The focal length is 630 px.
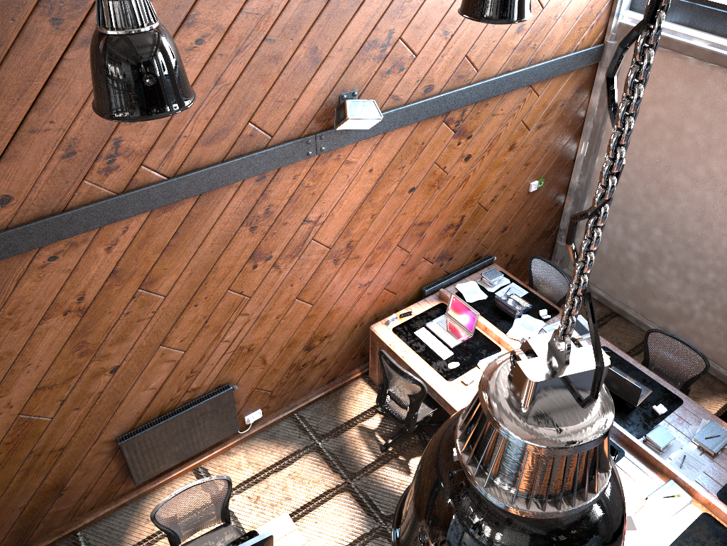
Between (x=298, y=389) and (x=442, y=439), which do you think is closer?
(x=442, y=439)

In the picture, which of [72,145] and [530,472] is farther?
[72,145]

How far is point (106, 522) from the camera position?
535cm

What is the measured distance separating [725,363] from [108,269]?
19.8 feet

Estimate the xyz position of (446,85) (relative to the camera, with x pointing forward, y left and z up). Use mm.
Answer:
(5256, -696, 1562)

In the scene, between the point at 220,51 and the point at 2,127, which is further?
the point at 220,51

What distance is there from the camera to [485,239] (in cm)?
681

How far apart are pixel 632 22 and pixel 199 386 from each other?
17.2ft

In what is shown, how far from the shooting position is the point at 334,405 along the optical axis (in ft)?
20.8

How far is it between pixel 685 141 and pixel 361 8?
3570 mm

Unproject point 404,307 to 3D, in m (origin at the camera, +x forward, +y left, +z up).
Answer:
(6.55, -0.42, -0.36)

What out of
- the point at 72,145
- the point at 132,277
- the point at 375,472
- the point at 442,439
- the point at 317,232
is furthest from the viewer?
the point at 375,472

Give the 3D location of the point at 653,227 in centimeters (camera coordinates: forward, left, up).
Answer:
(667, -307, 49)

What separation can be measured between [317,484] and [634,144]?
462 centimetres

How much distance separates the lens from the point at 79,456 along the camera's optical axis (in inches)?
194

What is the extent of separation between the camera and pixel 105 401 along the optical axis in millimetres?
4809

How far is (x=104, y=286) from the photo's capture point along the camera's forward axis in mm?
4290

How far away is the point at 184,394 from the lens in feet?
17.4

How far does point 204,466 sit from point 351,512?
1.43 metres

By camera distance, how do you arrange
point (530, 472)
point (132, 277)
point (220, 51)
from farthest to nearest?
1. point (132, 277)
2. point (220, 51)
3. point (530, 472)

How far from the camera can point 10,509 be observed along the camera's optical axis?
480cm

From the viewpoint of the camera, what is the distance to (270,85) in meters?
4.26

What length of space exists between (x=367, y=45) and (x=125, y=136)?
184 cm
